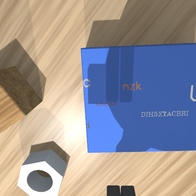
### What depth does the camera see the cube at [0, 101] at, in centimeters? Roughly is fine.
~13 cm

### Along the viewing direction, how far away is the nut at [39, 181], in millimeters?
~188 mm

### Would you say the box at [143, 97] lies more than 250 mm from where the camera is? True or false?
false

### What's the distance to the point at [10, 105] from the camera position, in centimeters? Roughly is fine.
~14 cm

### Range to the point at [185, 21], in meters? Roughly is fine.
~0.15 m

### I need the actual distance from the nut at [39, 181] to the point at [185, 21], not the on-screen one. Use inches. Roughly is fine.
~8 in

